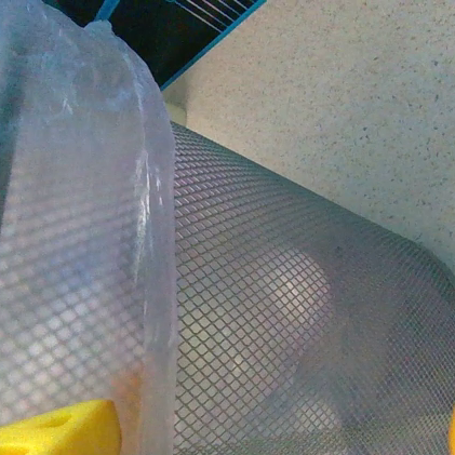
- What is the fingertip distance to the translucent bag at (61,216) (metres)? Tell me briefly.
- Close to 0.076 m.
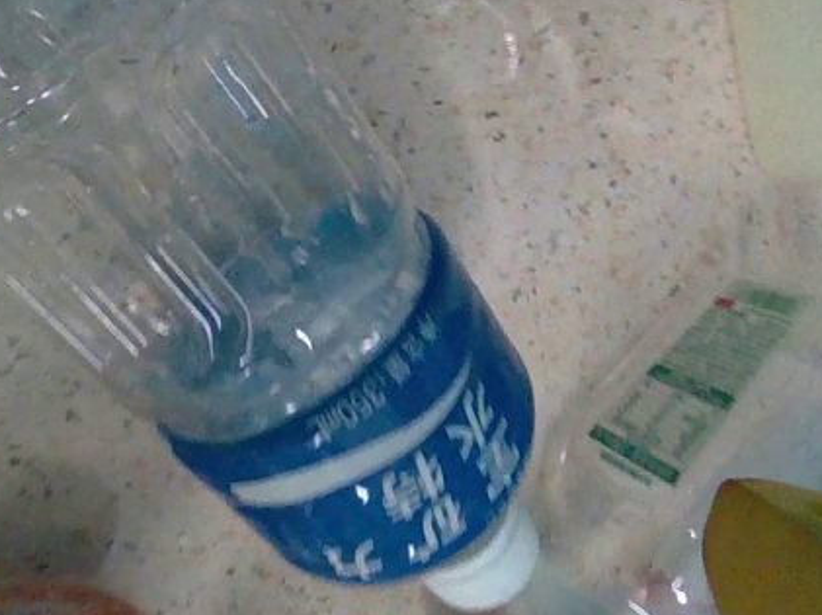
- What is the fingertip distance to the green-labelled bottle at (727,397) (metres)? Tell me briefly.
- Close to 0.159 m.
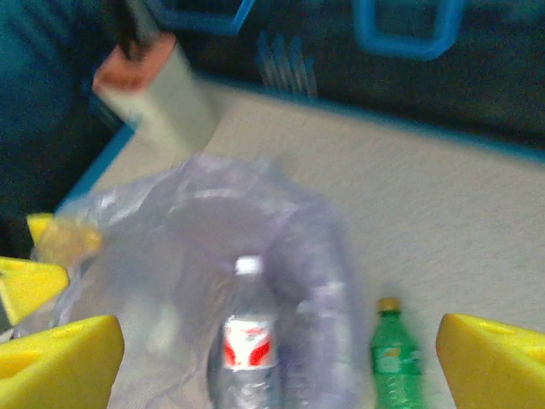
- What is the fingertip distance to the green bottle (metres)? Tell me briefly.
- Close to 0.369 m.
